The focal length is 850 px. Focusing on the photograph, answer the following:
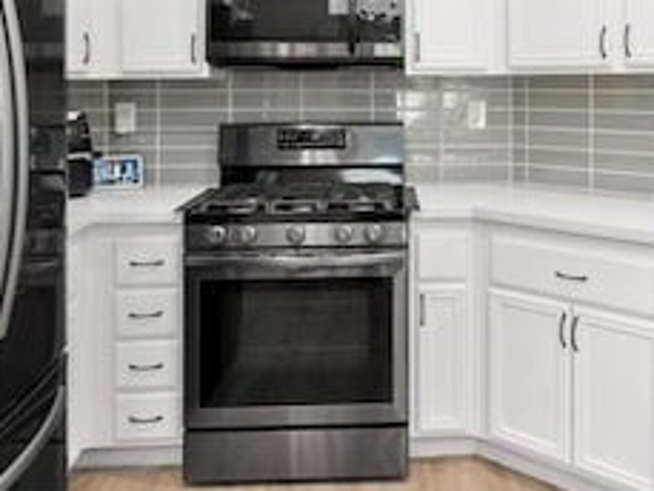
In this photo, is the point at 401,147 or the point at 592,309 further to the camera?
the point at 401,147

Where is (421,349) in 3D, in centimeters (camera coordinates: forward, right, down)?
(305, 35, 35)

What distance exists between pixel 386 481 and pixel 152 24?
1.85 m

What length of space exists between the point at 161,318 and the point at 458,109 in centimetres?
144

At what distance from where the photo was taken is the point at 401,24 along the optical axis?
3.10 meters

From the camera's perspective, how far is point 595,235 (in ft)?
8.48

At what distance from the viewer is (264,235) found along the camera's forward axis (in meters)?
2.93

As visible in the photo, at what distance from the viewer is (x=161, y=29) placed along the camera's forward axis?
320 centimetres

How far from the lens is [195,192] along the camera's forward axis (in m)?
3.40

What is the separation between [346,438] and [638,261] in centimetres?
117

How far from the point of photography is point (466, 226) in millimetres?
2994

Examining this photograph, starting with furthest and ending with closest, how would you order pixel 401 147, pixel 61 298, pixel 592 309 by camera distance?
pixel 401 147
pixel 592 309
pixel 61 298

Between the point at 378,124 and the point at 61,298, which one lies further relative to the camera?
the point at 378,124

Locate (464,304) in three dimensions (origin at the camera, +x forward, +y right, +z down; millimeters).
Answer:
(3028, 497, 197)

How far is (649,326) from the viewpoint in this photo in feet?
8.16

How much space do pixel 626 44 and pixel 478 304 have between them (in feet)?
3.42

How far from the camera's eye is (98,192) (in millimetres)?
3415

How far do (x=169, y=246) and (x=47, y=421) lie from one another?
3.66ft

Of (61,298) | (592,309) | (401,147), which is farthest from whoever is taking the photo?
(401,147)

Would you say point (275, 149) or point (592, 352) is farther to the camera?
point (275, 149)

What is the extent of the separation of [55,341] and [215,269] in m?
0.97

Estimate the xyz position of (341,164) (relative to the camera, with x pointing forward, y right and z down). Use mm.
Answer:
(3481, 71, -344)

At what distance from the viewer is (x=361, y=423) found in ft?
9.91
